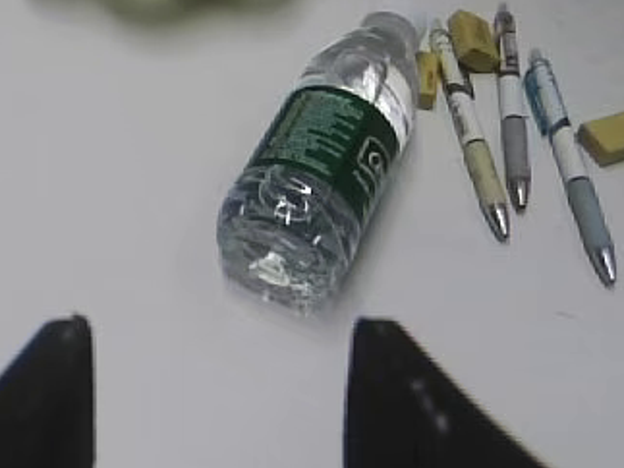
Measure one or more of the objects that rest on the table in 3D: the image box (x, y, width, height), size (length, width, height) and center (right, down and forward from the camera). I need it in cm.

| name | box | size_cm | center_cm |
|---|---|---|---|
| plastic water bottle | [216, 12, 203, 301] | [15.4, 5.4, 5.4] | [1.3, -4.1, 43.7] |

